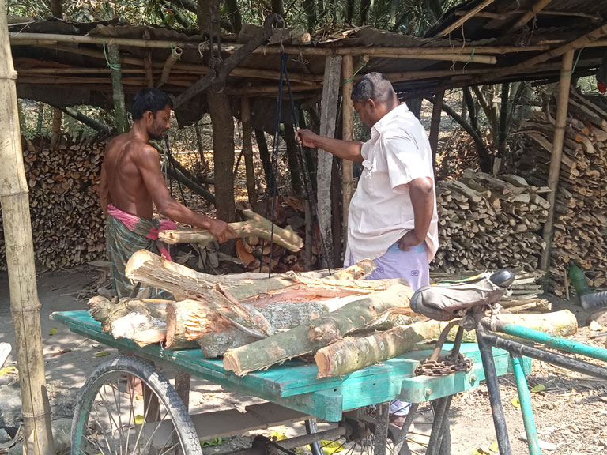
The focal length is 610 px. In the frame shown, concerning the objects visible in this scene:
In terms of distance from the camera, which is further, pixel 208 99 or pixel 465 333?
pixel 208 99

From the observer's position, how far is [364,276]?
2983 millimetres

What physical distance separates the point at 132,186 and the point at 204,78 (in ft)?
4.96

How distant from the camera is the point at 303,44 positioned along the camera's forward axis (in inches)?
202

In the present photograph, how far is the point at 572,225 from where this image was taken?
6691 millimetres

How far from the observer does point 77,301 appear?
6.65 m

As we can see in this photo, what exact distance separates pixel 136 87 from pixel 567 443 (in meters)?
5.56

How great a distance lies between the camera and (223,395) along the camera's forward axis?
4519 millimetres

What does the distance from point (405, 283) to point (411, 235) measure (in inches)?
23.1

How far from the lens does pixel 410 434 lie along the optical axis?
364 cm

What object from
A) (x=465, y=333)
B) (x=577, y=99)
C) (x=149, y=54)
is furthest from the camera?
(x=577, y=99)

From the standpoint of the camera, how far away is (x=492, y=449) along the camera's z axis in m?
3.66

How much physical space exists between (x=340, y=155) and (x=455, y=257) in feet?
8.45

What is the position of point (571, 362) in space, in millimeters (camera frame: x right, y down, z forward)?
(729, 370, 1696)

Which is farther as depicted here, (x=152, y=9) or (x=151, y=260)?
(x=152, y=9)

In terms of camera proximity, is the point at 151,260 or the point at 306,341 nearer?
the point at 306,341

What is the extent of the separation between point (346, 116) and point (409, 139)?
216 cm

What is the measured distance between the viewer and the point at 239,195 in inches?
469

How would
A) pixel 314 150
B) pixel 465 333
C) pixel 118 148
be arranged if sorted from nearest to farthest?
1. pixel 465 333
2. pixel 118 148
3. pixel 314 150

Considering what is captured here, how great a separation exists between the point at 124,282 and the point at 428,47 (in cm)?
329

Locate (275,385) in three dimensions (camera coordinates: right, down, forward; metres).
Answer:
(-0.08, 0.46, 1.80)

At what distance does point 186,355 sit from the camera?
2.16 meters

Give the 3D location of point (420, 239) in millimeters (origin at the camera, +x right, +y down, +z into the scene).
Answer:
(618, 65, 3280)
